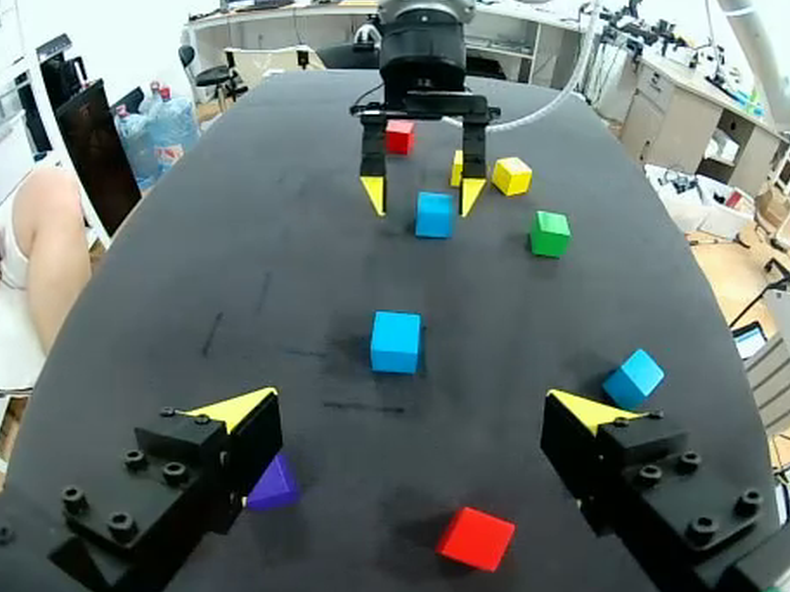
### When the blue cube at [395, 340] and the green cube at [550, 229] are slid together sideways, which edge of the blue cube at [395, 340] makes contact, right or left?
right

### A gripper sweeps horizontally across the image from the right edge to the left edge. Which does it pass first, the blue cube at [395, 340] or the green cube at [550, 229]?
the green cube

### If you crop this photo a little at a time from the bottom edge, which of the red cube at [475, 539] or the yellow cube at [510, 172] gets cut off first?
the red cube

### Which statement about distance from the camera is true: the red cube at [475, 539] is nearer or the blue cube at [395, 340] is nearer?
the red cube is nearer

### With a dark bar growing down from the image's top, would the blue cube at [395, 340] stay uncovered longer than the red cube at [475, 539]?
no

